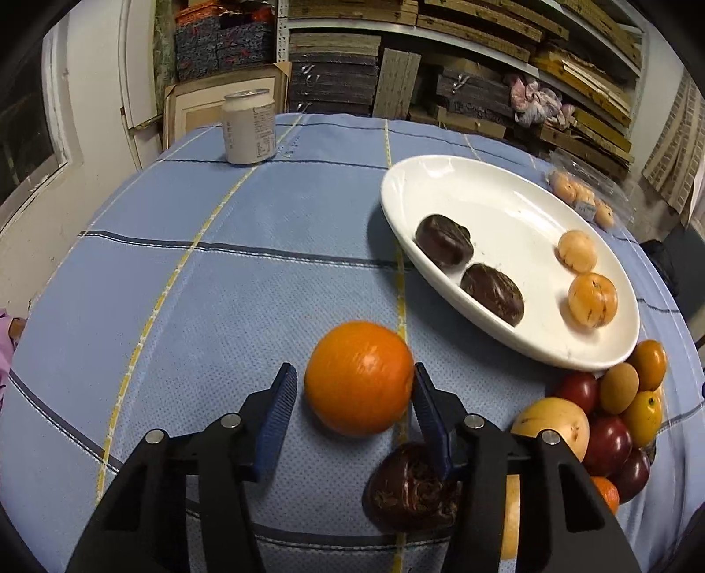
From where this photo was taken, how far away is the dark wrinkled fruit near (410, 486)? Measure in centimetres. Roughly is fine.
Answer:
9 centimetres.
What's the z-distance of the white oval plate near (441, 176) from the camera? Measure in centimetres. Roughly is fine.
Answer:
Somewhere near 24 centimetres.
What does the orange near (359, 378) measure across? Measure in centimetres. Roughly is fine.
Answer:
I'd say 4 centimetres.
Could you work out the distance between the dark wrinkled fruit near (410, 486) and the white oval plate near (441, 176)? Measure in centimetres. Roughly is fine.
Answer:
roughly 26 centimetres
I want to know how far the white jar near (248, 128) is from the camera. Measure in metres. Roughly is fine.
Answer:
0.24 metres from the camera.
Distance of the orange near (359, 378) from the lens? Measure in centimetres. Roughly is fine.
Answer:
About 9 centimetres from the camera.
